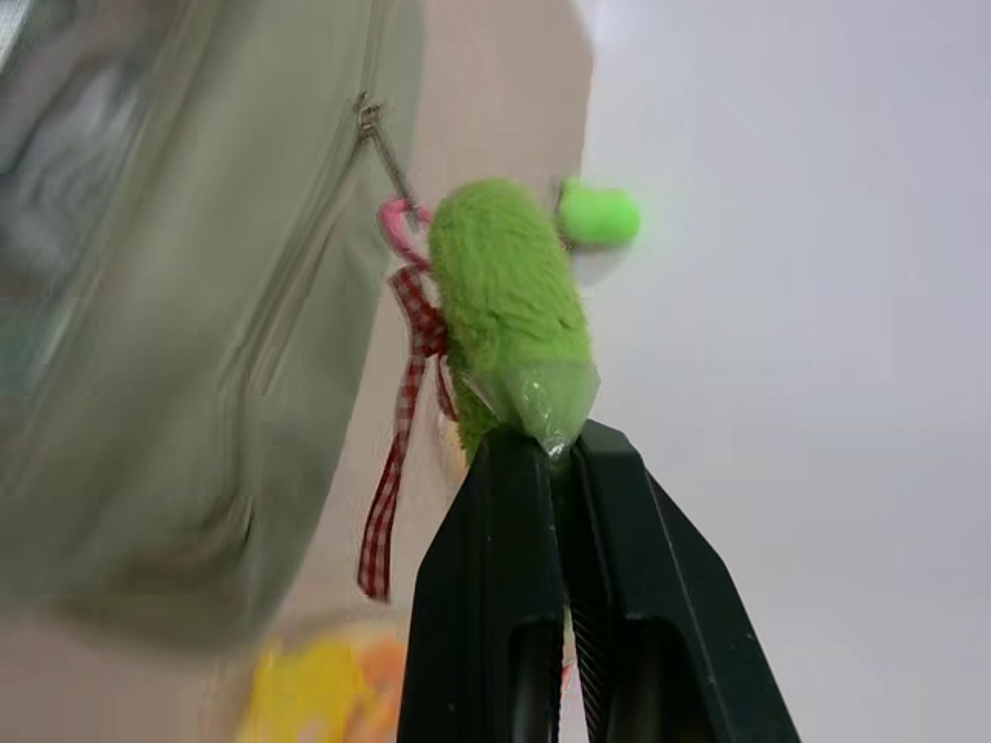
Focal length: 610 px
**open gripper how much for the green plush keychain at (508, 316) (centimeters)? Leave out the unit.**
2.3

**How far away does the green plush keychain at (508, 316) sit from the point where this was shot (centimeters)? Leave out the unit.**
9.6

